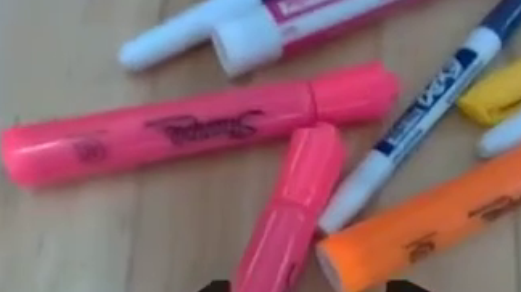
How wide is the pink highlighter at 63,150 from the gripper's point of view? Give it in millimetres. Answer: 17 mm
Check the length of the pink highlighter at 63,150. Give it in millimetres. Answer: 123 mm
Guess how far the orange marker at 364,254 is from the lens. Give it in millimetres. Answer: 149 mm
